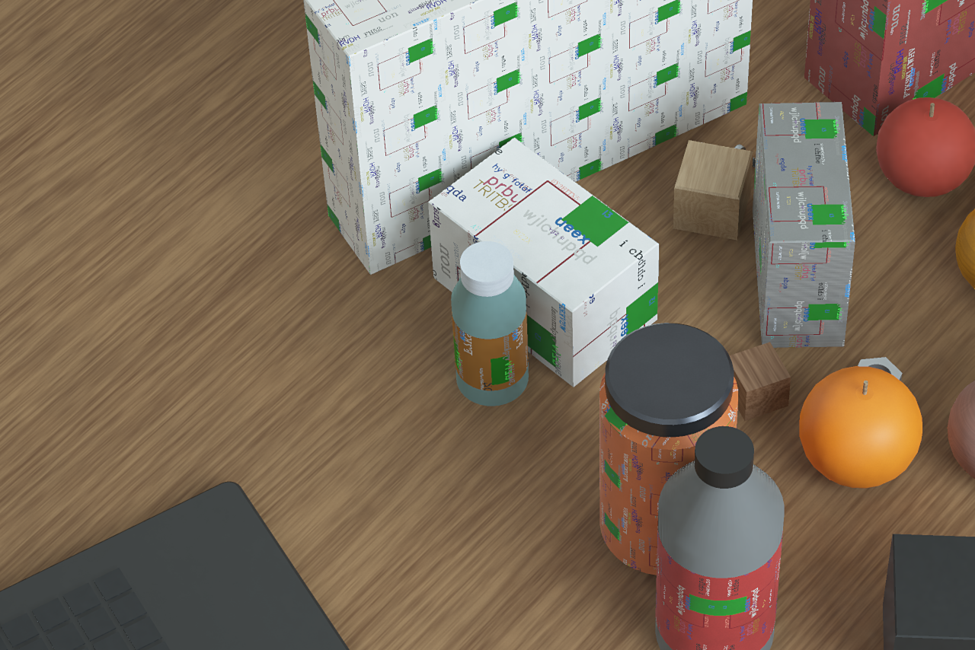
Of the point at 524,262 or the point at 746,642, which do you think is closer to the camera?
the point at 746,642

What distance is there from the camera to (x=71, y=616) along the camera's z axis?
159.6 cm

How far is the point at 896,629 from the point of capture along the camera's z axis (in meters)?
1.504

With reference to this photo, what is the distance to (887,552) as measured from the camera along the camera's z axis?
1.620 meters

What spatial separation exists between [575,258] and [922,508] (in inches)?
9.63

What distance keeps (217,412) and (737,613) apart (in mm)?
354

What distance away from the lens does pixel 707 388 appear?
1.513m

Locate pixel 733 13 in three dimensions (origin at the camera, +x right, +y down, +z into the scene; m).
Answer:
(0.151, -0.191, 1.761)

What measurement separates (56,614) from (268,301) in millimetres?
255

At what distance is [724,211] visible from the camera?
1746 millimetres

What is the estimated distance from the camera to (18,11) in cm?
190.9

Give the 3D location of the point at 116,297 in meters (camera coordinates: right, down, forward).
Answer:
(-0.226, -0.017, 1.754)

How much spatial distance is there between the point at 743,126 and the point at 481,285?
0.286 meters

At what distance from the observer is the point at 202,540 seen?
162.6cm

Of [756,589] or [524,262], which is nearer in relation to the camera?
[756,589]

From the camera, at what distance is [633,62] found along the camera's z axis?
174.4 cm

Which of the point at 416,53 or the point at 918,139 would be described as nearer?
the point at 416,53
